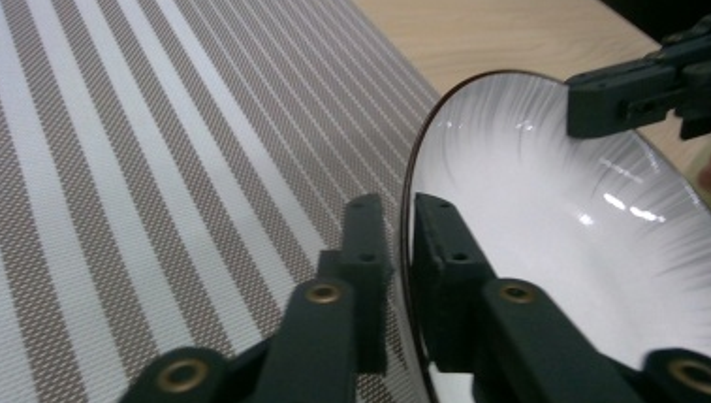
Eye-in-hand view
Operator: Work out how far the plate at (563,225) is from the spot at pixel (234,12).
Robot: 253 millimeters.
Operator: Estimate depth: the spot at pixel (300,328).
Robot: 61 millimeters.
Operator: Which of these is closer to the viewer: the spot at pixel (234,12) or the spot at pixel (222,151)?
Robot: The spot at pixel (222,151).
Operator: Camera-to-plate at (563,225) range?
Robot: 188 millimeters.
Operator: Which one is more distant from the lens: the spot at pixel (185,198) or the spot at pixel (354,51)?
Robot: The spot at pixel (354,51).
